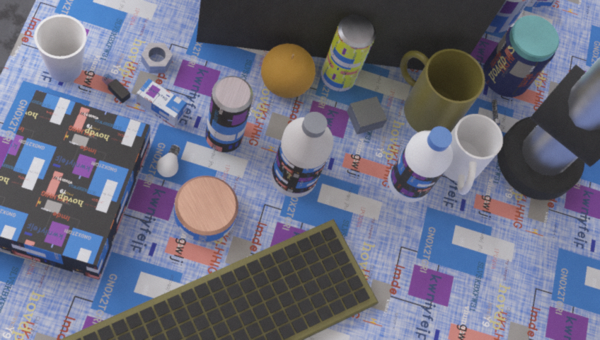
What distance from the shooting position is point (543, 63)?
51.61 inches

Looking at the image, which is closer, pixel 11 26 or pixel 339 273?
pixel 339 273

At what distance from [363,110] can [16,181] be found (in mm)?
489

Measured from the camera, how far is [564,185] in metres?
1.317

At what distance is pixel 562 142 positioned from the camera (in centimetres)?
121.7

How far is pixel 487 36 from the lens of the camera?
1.440 meters

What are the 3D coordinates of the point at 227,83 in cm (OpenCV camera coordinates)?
(-9.4, -11.2, 118.0)

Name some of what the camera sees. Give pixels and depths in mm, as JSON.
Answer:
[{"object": "jar", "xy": [521, 56], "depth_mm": 1303}, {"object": "box", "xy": [161, 103], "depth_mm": 1266}]

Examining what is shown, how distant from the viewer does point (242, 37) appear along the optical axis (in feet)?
4.379

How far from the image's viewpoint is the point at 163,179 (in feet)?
4.125

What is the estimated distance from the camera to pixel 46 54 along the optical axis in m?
1.209

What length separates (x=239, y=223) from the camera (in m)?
1.250

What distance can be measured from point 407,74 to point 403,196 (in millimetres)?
187

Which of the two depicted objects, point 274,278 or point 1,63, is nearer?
point 274,278

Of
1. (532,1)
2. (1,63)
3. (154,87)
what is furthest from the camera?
(1,63)

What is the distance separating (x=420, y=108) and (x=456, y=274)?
240 millimetres

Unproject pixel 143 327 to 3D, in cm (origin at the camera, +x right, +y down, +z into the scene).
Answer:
(-19.8, 19.9, 115.7)

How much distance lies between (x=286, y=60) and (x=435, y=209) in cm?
29.9
